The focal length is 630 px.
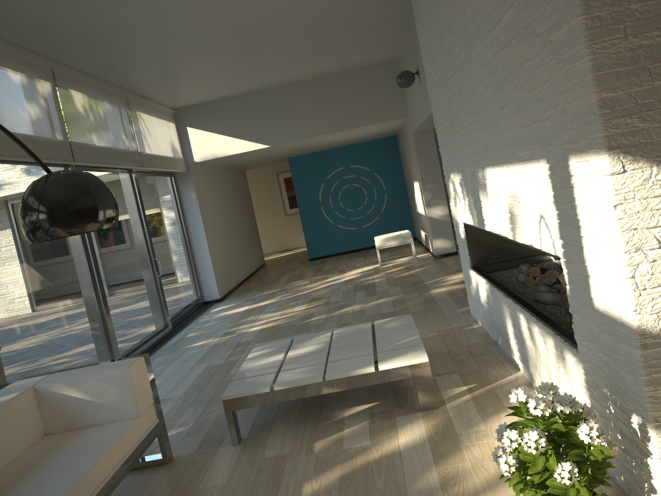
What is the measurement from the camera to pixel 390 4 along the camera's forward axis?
6347 millimetres

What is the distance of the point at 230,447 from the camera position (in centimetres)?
370

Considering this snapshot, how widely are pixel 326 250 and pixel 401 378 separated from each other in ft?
31.6

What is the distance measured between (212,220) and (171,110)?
1.93 m

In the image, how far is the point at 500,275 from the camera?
5020mm

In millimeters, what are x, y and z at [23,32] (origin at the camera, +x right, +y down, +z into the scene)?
(-2414, -1693, 4972)

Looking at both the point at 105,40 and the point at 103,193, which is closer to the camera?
the point at 103,193

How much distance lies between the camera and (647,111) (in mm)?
1914

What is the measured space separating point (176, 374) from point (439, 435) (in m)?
3.20

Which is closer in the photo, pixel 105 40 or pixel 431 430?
pixel 431 430

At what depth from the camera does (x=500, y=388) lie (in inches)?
147

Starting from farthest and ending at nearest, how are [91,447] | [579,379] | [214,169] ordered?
[214,169], [91,447], [579,379]

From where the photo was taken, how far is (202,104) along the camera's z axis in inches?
380

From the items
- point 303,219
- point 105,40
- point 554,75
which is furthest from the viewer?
point 303,219

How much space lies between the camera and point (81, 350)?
5.47 m

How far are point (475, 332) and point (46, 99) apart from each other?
13.8 ft

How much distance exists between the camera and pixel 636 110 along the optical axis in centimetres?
192

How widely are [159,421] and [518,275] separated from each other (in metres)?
2.63

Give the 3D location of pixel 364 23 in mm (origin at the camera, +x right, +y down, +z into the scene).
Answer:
(370, -2446, 6898)

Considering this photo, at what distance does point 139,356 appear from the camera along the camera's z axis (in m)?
3.62

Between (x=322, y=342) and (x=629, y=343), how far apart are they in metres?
2.68

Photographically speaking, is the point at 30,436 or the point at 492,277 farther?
the point at 492,277

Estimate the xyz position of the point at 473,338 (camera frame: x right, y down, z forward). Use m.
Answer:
(1.11, 0.70, 4.91)
